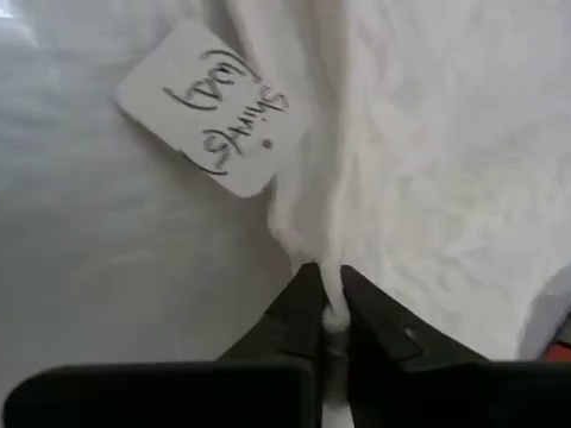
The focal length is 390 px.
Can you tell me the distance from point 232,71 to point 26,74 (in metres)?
0.059

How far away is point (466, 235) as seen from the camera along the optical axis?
0.234 metres

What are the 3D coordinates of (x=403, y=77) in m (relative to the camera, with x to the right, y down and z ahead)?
(0.058, -0.066, 0.187)

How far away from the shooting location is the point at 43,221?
0.340ft

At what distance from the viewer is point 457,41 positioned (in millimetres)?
212

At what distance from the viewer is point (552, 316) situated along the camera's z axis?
36.9 centimetres

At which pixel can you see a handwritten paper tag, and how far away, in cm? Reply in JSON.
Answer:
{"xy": [212, 107], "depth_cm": 12.7}

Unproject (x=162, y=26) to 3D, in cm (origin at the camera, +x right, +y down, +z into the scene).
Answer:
(-3.7, -5.7, 11.7)

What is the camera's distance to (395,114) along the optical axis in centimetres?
18.6

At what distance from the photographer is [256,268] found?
0.151 meters

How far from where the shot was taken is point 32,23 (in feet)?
0.319

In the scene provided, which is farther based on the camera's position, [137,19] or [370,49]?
[370,49]

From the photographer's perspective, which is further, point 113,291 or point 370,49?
point 370,49

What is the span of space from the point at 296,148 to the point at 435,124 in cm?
9.9

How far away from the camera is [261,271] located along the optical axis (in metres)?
0.153

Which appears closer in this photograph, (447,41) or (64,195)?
(64,195)

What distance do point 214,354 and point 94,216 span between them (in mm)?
67
